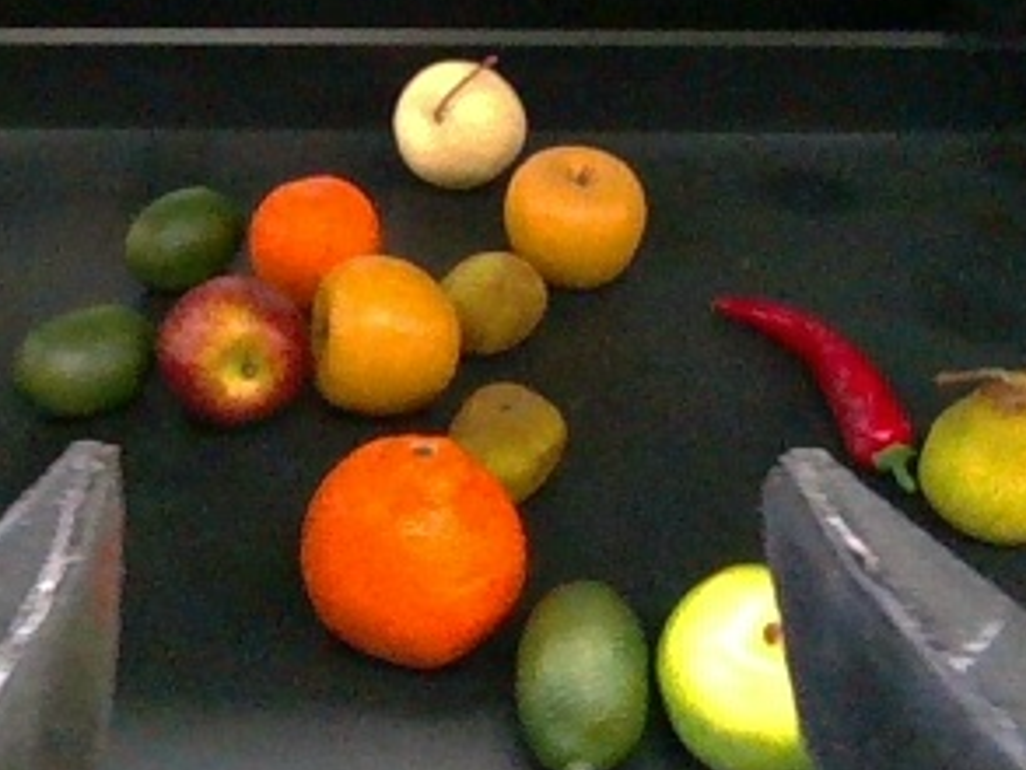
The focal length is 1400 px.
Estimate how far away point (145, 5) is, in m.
1.139
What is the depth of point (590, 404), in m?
0.770
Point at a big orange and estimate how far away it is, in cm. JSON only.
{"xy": [313, 222], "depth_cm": 83.2}
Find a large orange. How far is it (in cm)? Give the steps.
Position in the image: (414, 544)
Opposite edges: (330, 471), (490, 632)
Apparent size = sqrt((490 - 330)^2 + (632 - 471)^2) = 227 px
True size ≈ 9.7 cm
Depth = focal length * true size / apparent size = 1400 * 9.7 / 227 = 59.8 cm
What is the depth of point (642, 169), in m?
0.986
